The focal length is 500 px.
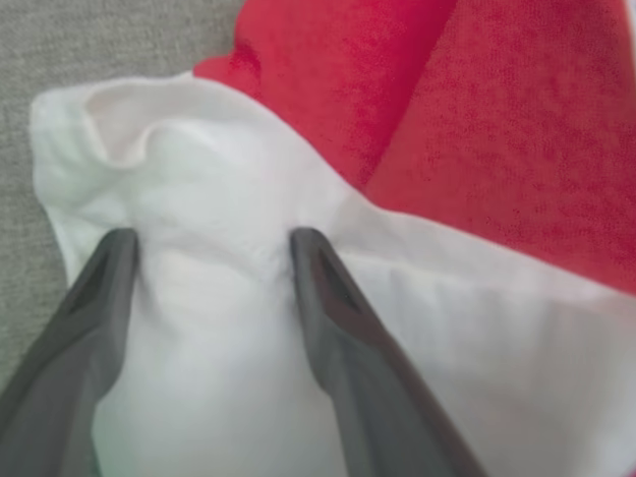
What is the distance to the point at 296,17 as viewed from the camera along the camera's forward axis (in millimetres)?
106

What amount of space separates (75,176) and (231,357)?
0.047 meters

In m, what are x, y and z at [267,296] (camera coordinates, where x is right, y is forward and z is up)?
(-0.010, 0.099, -0.012)

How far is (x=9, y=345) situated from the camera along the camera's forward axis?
0.286 feet

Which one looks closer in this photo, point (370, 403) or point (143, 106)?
point (370, 403)

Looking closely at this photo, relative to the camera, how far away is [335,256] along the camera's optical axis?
9.5 centimetres

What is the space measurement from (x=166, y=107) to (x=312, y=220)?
0.038 meters

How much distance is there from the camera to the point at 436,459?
0.066 meters

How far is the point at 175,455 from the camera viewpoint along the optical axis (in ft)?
0.303

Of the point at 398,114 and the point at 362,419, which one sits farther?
the point at 398,114

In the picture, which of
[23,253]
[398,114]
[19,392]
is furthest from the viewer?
[398,114]

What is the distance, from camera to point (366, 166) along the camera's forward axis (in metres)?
0.111

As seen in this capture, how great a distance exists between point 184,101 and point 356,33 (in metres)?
0.041

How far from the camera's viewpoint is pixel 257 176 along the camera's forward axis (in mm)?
99

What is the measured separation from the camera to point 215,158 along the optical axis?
0.096 m

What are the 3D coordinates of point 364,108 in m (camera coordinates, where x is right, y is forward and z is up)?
(0.010, 0.110, 0.028)

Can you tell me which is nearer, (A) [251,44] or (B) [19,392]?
(B) [19,392]

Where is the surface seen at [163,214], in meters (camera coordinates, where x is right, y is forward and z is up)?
(-0.030, 0.095, 0.005)

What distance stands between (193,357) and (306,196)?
0.039m

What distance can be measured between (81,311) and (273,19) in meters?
0.072

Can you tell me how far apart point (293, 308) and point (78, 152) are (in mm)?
53

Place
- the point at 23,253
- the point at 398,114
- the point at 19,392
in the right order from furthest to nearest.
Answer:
the point at 398,114
the point at 23,253
the point at 19,392

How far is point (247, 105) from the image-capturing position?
0.101m
